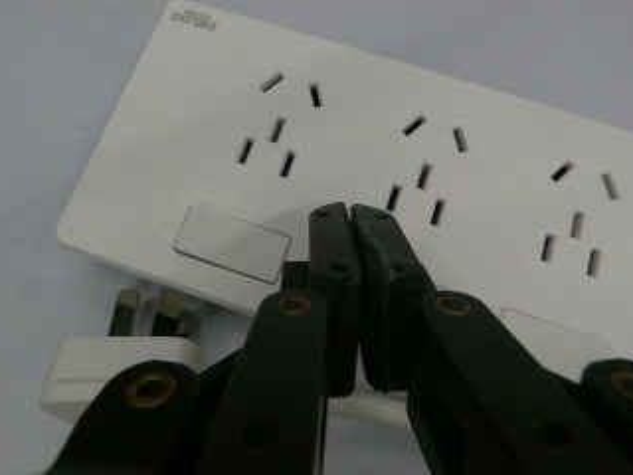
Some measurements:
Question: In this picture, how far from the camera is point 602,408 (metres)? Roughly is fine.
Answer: around 0.06 m

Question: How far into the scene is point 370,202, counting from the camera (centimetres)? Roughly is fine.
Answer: around 12 cm

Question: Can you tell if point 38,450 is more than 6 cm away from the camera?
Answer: yes

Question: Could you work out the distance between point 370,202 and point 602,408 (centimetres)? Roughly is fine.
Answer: around 7 cm

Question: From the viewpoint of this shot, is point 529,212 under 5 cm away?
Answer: no

